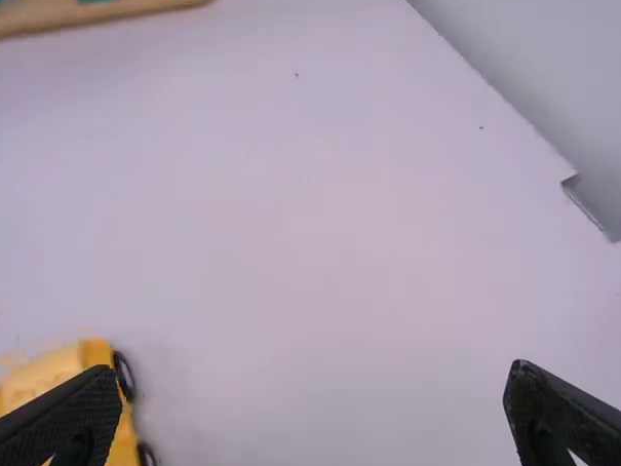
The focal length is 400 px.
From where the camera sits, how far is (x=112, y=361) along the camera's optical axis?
7.83 inches

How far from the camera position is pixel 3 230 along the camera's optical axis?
0.251m

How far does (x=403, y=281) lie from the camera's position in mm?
276

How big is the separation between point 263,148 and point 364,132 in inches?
3.48

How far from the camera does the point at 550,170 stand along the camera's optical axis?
35.5 centimetres

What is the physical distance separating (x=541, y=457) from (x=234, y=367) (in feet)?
0.586

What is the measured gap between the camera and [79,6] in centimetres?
35.7

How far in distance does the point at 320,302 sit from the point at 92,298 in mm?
138

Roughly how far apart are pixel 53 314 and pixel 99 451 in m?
0.177

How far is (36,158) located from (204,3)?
0.227 metres

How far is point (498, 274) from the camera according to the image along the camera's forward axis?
29.1cm

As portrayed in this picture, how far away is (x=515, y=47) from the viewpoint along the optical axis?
39.2cm

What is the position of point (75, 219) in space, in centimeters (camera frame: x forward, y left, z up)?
(26.2, 15.4, 0.9)

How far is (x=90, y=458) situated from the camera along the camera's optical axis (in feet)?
0.272

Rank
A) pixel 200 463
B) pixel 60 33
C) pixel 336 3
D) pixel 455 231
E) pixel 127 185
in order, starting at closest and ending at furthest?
pixel 200 463 → pixel 127 185 → pixel 455 231 → pixel 60 33 → pixel 336 3

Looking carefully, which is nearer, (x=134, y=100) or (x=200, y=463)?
(x=200, y=463)

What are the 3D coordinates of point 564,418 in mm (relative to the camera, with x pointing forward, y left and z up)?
(73, -46, -34)

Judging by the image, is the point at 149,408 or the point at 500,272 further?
the point at 500,272

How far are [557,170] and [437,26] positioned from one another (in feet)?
0.724

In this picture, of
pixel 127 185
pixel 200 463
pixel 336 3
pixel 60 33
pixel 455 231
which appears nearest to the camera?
pixel 200 463

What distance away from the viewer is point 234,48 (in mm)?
369

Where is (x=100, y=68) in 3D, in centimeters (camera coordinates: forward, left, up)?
(33.3, 17.5, 13.7)
